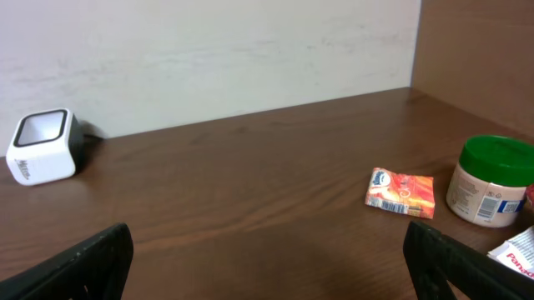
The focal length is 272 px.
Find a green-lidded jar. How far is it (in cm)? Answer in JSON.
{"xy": [492, 181], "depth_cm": 27.2}
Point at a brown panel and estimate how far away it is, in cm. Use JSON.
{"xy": [475, 50], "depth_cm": 51.1}
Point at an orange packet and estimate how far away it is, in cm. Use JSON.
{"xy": [401, 193], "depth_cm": 33.2}
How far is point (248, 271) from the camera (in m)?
0.278
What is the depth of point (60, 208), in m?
0.390
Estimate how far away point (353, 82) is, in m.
0.661
